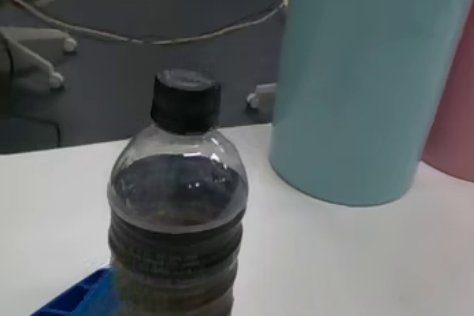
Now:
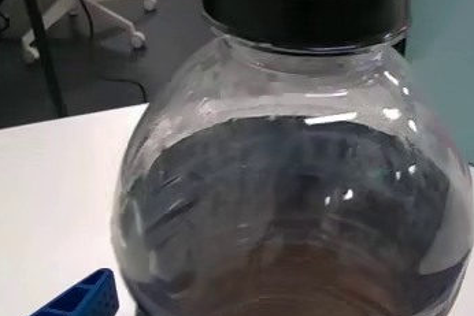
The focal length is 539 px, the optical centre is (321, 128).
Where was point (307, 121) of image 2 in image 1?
[184, 155]
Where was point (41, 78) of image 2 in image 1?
out of view
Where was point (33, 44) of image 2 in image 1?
out of view
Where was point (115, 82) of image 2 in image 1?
[31, 121]
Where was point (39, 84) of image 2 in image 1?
out of view
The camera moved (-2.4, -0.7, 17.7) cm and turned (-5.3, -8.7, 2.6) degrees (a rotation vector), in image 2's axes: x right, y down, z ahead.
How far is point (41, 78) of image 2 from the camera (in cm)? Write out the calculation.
In image 1: out of view, so can't triangulate
Depth by eye ≈ 196.1 cm
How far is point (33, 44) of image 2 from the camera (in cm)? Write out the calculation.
In image 1: out of view, so can't triangulate
Depth by eye ≈ 212.5 cm
